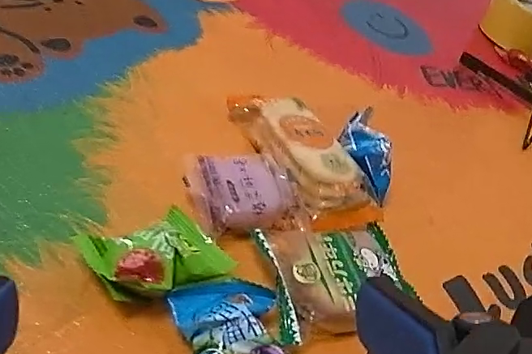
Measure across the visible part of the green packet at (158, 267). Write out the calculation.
Physical span ≈ 2.9 cm
Edges: (146, 227), (166, 291)
Span in the image = √((166 − 146)² + (291 − 227)²) = 67 px
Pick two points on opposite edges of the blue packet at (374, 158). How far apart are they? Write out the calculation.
Physical span ≈ 4.5 cm
Edges: (350, 118), (390, 183)
Span in the image = √((390 − 350)² + (183 − 118)²) = 76 px
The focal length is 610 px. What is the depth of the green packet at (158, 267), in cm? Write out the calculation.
Distance = focal length × physical span ÷ span in the image = 610 × 2.9 ÷ 67 = 26.4 cm
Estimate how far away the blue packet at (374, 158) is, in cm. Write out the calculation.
Distance = focal length × physical span ÷ span in the image = 610 × 4.5 ÷ 76 = 36.1 cm
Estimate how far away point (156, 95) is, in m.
0.371
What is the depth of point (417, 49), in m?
0.517
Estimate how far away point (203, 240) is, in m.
0.272
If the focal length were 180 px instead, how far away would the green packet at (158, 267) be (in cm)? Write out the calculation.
Distance = focal length × physical span ÷ span in the image = 180 × 2.9 ÷ 67 = 7.8 cm
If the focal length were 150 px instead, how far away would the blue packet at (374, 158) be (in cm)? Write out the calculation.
Distance = focal length × physical span ÷ span in the image = 150 × 4.5 ÷ 76 = 8.9 cm
